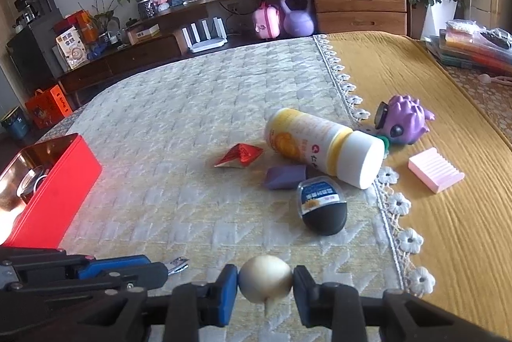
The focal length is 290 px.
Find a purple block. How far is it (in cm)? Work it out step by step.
Pixel: (282, 177)
Endpoints: (264, 177), (306, 177)
Apparent size = 306 - 264 = 42 px
Actual size ≈ 3.9 cm
Distance from the camera = focal length * actual size / apparent size = 290 * 3.9 / 42 = 26.9 cm
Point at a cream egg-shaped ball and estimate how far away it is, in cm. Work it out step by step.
Pixel: (265, 279)
Endpoints: (265, 254), (265, 303)
Apparent size = 303 - 254 = 49 px
Actual size ≈ 2.2 cm
Distance from the camera = focal length * actual size / apparent size = 290 * 2.2 / 49 = 13.0 cm
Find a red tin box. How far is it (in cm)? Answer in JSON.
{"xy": [33, 201], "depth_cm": 24.4}
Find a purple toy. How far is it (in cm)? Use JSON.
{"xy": [400, 120], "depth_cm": 24.6}
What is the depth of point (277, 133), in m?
0.262
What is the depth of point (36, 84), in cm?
180.5
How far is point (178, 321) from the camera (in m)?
0.069
